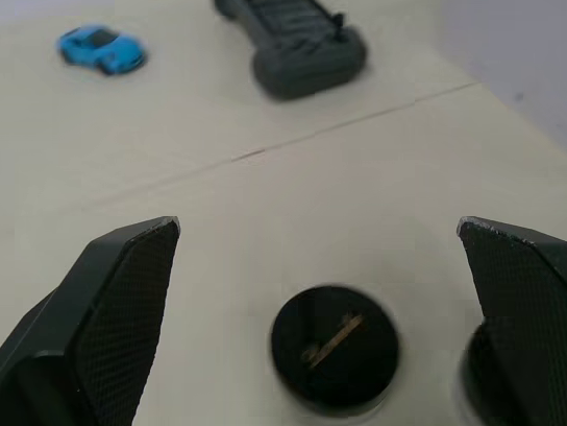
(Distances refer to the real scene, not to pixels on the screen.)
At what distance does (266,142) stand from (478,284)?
0.735ft

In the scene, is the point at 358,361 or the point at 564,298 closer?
the point at 564,298

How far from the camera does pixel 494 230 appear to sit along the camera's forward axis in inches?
3.37

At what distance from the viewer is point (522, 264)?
77 mm

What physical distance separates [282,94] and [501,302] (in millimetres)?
263

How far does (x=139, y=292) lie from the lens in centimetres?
7.5

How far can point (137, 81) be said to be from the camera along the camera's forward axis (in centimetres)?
38.7

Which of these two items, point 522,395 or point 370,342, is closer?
point 522,395

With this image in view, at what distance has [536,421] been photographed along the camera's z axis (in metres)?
0.071

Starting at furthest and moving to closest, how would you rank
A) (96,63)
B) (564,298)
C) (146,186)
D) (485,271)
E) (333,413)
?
(96,63) → (146,186) → (333,413) → (485,271) → (564,298)

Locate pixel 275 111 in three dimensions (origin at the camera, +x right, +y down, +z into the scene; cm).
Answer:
(-0.7, -8.1, 32.3)

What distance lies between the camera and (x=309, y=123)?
12.07 inches

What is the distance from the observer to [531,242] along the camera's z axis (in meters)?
0.076

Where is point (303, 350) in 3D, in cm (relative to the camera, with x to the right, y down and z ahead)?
(0.7, 5.3, 16.3)

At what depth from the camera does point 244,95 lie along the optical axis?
0.345 m

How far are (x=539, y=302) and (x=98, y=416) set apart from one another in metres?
0.074

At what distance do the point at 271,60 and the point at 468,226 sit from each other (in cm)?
25.7

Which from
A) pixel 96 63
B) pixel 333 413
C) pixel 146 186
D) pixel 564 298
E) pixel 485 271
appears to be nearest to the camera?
pixel 564 298

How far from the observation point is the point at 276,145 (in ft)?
0.968

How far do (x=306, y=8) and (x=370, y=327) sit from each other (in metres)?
0.333

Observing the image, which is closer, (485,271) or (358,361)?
(485,271)

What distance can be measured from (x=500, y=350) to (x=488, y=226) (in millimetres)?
25

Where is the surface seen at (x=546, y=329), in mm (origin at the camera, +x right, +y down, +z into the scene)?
(44, 20, 70)
